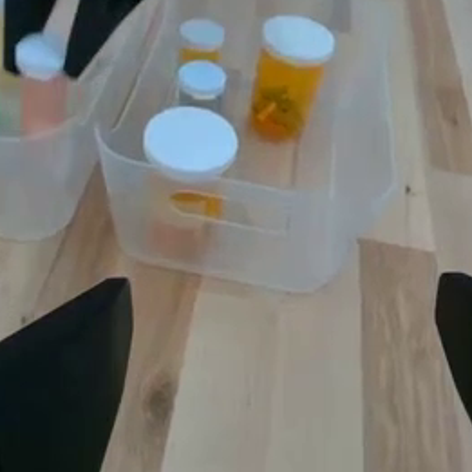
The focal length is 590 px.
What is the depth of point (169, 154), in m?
0.272
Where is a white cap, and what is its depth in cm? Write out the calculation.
Pixel: (188, 138)
Endpoints: (143, 144), (237, 144)
Size in the image = 237 - 143 = 94 px
Physical size ≈ 4.5 cm
Depth = focal length * physical size / size in the image = 590 * 4.5 / 94 = 28.2 cm
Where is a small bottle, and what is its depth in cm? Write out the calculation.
Pixel: (297, 55)
Endpoints: (281, 140), (302, 17)
Size in the image = sqrt((302 - 281)^2 + (140 - 17)^2) = 125 px
Physical size ≈ 8.0 cm
Depth = focal length * physical size / size in the image = 590 * 8.0 / 125 = 37.8 cm
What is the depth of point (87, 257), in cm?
31.2
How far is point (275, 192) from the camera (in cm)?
25.3
